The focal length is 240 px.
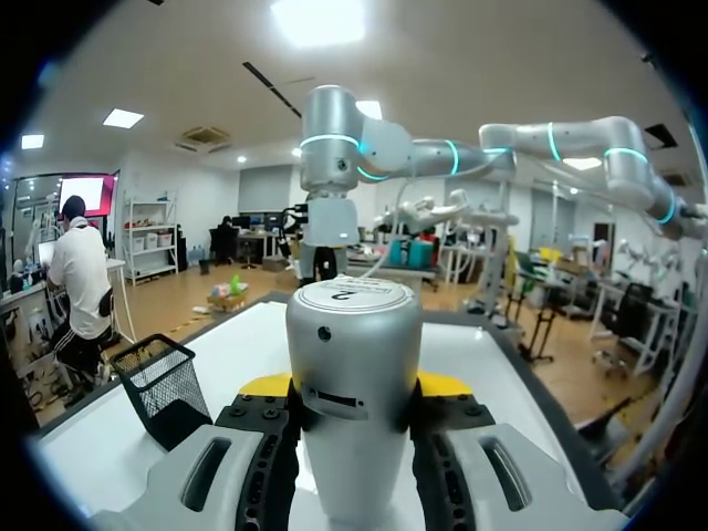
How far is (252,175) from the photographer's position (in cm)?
519.0

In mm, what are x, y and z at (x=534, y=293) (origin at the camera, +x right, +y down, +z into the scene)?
(2881, 328, 3068)

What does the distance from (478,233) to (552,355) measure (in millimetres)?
3489

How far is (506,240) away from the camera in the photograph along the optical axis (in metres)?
1.830

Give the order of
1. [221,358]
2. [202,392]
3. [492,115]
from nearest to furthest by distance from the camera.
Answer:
[202,392] → [221,358] → [492,115]

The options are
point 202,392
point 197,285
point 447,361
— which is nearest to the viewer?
point 202,392

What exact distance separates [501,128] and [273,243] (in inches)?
205.76

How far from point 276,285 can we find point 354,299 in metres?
3.713

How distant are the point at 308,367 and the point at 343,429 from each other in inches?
1.11

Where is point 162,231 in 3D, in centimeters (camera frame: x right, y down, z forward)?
(-401.0, -85.5, 344.6)

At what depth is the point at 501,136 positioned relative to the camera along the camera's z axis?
45.1cm

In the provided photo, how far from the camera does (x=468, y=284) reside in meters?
4.499

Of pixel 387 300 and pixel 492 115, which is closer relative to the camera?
pixel 387 300

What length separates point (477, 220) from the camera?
165.2 cm

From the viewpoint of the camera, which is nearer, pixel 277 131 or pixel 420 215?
pixel 420 215

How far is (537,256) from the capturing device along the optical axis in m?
3.916

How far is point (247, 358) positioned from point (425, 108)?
10.763 feet

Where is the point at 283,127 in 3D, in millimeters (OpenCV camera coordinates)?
(-1231, -2369, 3125)

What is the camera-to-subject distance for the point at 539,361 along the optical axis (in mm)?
1567

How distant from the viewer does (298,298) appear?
0.264ft

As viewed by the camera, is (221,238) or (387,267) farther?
(221,238)

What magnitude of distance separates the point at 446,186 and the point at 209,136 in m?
4.896

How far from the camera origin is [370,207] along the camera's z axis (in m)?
5.007
